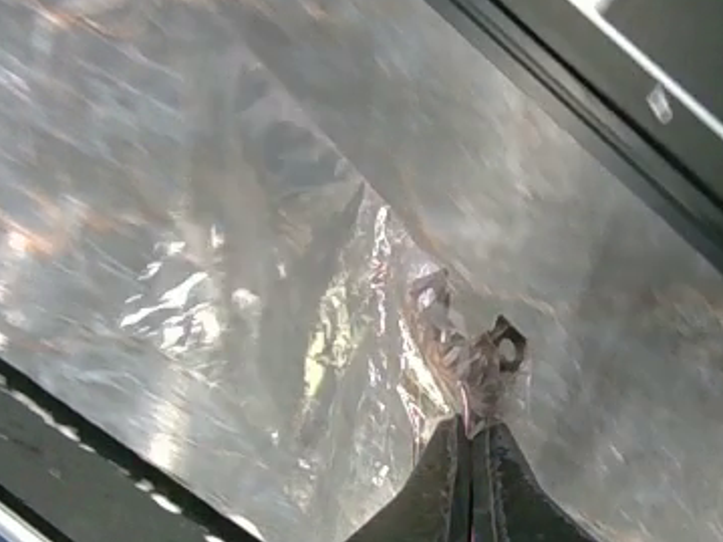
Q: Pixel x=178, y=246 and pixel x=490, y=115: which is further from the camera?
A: pixel x=178, y=246
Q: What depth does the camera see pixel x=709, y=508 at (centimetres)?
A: 17.6 cm
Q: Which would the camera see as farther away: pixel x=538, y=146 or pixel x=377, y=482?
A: pixel x=377, y=482
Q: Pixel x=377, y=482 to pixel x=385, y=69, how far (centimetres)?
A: 10.2 cm
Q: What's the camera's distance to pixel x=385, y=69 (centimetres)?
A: 19.7 cm
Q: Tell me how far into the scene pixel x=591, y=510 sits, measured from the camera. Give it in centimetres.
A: 19.1 cm
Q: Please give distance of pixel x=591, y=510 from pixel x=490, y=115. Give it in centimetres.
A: 9.1 cm
